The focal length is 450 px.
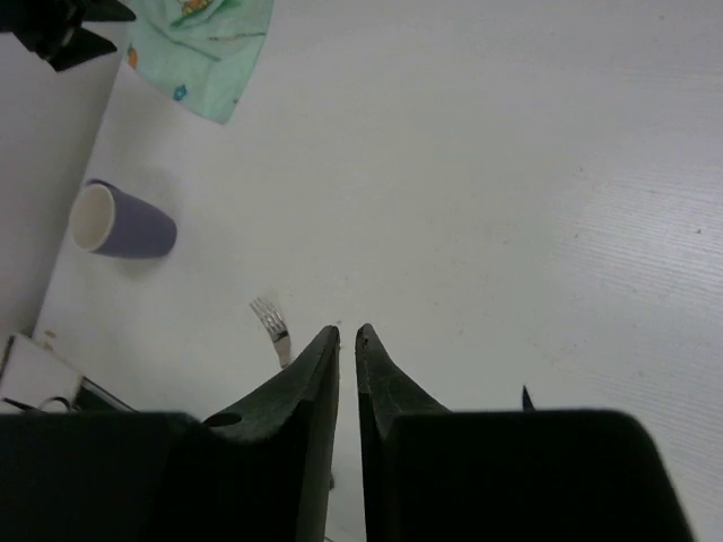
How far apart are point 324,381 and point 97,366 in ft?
2.159

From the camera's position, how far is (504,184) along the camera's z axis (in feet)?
1.338

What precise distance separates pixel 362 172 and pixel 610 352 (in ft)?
0.952

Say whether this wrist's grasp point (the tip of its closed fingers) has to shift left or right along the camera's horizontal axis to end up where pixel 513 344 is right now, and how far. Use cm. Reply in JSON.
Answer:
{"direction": "right", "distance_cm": 13.5}

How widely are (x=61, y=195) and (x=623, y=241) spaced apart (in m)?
0.790

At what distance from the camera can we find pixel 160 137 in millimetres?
639

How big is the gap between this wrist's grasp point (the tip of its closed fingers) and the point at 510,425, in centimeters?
11.7

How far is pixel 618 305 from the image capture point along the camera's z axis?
35.5 centimetres

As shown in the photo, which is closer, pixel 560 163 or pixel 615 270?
pixel 615 270

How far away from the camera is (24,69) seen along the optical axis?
24.65 inches

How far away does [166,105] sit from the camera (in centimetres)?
64.3

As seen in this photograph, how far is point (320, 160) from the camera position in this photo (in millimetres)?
504

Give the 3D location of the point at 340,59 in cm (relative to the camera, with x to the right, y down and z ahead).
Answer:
(-2.7, -24.8, 51.2)

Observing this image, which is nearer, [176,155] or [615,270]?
[615,270]

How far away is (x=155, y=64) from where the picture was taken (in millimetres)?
670

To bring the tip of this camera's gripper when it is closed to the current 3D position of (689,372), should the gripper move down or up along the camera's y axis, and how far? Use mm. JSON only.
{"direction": "down", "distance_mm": 54}

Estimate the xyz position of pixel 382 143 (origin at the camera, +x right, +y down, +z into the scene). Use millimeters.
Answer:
(20, -137, 470)

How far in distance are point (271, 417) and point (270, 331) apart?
440 millimetres

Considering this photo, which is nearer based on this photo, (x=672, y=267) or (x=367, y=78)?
(x=672, y=267)

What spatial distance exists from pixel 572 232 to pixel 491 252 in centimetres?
6.9

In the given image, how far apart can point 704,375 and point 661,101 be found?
219 millimetres

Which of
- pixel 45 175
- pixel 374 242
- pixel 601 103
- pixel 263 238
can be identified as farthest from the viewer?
pixel 45 175

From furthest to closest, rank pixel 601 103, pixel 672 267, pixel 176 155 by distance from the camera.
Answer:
pixel 176 155 → pixel 601 103 → pixel 672 267

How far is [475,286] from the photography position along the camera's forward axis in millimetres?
408

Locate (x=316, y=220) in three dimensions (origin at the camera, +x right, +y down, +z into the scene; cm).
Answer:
(-5.2, -5.9, 49.5)

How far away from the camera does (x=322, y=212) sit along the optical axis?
49.3 centimetres

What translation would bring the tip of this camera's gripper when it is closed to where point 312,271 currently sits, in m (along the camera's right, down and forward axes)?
(-0.051, -0.022, 0.340)
